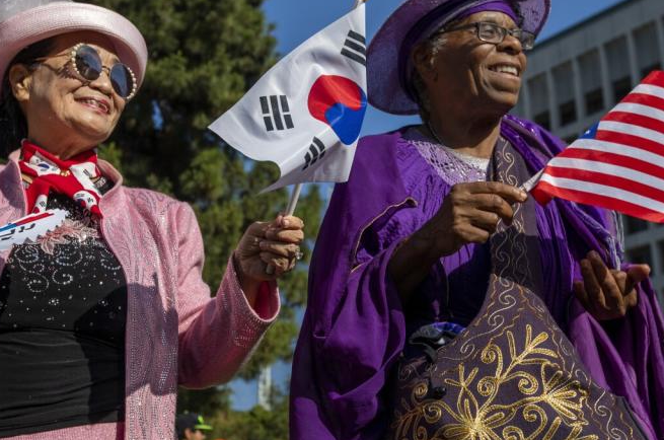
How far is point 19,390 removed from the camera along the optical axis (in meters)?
2.71

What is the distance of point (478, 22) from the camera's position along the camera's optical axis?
10.6ft

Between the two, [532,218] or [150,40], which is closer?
[532,218]

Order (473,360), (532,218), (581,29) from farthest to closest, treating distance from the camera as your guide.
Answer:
(581,29)
(532,218)
(473,360)

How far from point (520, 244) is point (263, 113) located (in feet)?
2.58

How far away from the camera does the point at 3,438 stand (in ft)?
8.73

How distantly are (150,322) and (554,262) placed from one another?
1.12m

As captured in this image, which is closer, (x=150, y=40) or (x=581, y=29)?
(x=150, y=40)

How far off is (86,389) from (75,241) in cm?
44

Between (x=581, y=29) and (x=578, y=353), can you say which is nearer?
(x=578, y=353)

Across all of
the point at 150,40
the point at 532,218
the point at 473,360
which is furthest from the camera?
the point at 150,40

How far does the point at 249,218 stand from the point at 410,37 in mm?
16515

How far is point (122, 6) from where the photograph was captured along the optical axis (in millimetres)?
20273

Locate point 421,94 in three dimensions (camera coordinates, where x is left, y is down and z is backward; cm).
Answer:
(-28, -40, -349)

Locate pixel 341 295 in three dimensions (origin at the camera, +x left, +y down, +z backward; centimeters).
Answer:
(-2, 20, -286)

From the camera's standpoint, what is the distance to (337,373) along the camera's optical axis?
9.09ft

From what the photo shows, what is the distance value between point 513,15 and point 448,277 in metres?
0.91

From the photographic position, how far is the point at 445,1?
3.31m

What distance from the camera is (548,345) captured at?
2610 mm

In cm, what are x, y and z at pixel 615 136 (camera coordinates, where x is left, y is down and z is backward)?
(-76, -22, -297)

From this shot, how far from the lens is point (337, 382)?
2784 mm

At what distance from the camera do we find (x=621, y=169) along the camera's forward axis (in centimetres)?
293

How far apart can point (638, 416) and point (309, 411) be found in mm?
803
